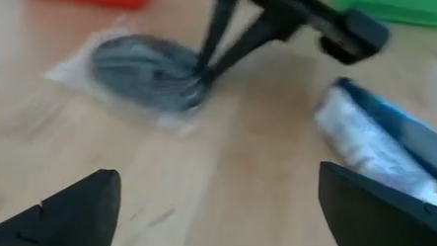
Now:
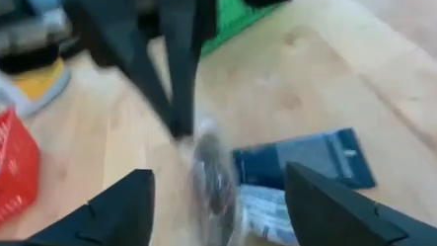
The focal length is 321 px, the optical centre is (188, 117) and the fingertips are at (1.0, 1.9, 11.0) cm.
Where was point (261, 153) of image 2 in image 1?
[390, 109]
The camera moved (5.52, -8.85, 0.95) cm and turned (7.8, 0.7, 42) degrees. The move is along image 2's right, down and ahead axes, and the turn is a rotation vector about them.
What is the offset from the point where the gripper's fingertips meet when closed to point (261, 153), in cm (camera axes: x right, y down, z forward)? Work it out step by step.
In image 1: (390, 109)
Lens distortion: small
Corrected for the turn = (390, 109) rotated by (-7.8, -0.7, -42) degrees = (340, 21)
Disparity in y = 21 - 153 = -132 px
Pixels from centre = 21 - 117 = -96 px
Depth = (focal length × move down - pixels from centre × move ahead) / disparity = (321 × (-8.85) - (-96) × 0.95) / (-132) = (-2840.85 - (-91.2)) / (-132) = -2749.65 / (-132) = 20.8 cm
Right of the camera = (x - centre x) × depth / focal length = (261 - 188) × 20.8 / 321 = 4.7 cm
Down from the camera = (y - centre y) × depth / focal length = (153 - 117) × 20.8 / 321 = 2.3 cm
From the fingertips = (right, down, depth) - fingertips = (4.7, 2.3, 20.8) - (1.0, 1.9, 11.0) = (3.7, 0.4, 9.8) cm
Between the fingers? no
